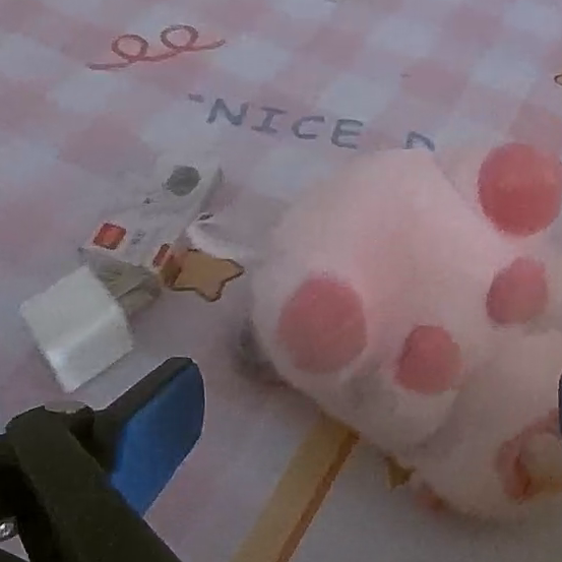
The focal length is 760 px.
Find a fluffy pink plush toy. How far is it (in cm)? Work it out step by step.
Position in the image: (404, 291)
Endpoints: (252, 345), (546, 327)
Apparent size = √((546 − 252)² + (345 − 327)²) = 295 px
Real size ≈ 7.3 cm
Distance = focal length × real size / apparent size = 760 × 7.3 / 295 = 18.8 cm
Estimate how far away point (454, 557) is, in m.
0.21
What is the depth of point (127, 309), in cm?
25.3
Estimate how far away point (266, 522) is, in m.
0.21
